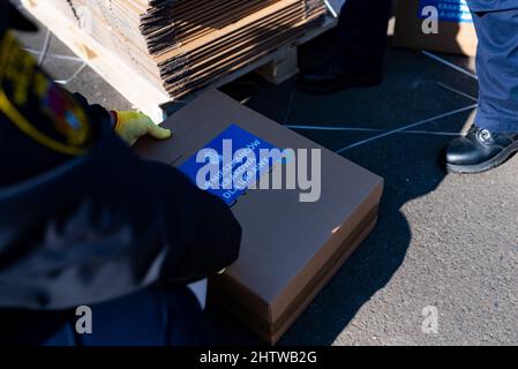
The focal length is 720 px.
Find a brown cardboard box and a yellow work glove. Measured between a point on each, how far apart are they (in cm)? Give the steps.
Brown cardboard box: at (277, 218), depth ≈ 170.6 cm
Yellow work glove: at (137, 127), depth ≈ 179.0 cm
Difference across the image ≈ 40.8 cm
Depth difference = 179.0 − 170.6 = 8.4 cm
Distance = √(difference across the image² + depth difference²) = √(40.8² + 8.4²) = 41.7 cm
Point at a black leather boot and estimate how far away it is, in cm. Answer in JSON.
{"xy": [335, 78], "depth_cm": 228.7}
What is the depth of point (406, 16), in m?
2.329
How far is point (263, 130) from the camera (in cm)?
186.0
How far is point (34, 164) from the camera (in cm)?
116.5
